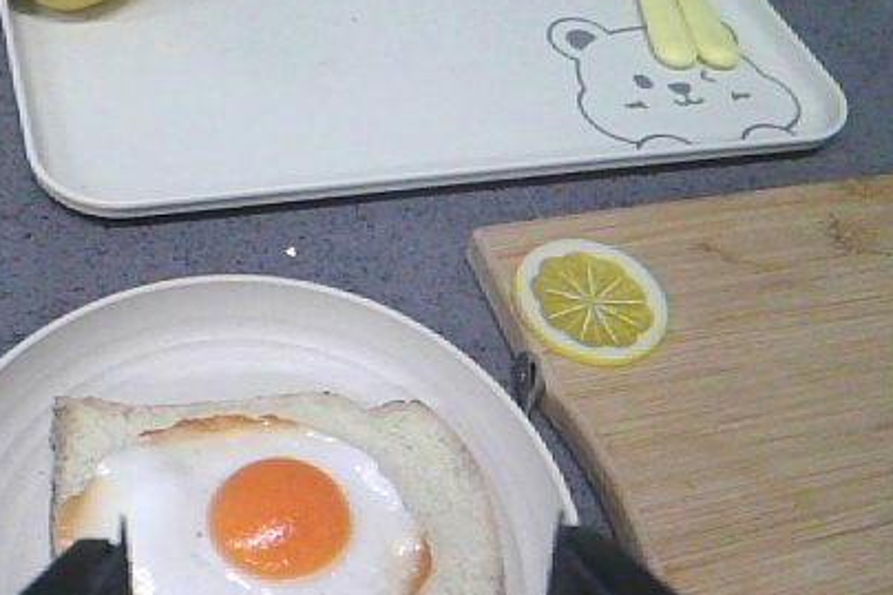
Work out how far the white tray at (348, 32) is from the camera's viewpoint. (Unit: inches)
About 20.0 in.
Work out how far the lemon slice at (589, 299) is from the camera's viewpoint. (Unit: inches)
About 15.7 in.
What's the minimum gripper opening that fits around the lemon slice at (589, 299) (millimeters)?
Looks like 57 mm.
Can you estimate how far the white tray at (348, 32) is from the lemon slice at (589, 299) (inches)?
Best guess: 7.5 in.
